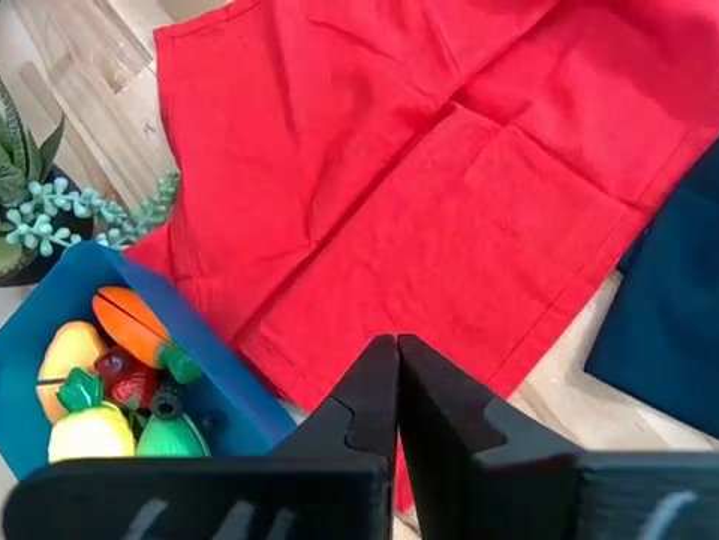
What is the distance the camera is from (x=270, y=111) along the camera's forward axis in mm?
359

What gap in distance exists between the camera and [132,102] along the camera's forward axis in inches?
15.52

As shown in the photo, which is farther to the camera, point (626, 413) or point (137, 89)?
point (137, 89)

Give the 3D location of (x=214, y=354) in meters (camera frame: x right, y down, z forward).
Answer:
(-0.087, 0.051, 0.290)

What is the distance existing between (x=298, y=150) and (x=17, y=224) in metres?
0.190

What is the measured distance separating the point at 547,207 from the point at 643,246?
0.057 meters

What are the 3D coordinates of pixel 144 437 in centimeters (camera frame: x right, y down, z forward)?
(-13.1, 10.2, 29.4)

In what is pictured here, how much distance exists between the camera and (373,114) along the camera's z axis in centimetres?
32.2

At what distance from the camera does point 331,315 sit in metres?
0.311

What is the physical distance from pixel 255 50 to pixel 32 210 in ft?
0.645

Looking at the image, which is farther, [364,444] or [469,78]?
[469,78]

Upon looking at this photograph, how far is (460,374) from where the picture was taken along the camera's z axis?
0.084 meters

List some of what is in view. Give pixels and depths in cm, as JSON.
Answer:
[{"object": "red-orange carrot", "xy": [134, 324], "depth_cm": 30.4}]

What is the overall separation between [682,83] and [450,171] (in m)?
0.145

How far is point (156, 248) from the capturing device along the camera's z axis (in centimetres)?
35.0

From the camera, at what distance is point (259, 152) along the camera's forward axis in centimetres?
35.3

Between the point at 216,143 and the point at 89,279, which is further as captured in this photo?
the point at 216,143

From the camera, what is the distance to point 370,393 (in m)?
0.075
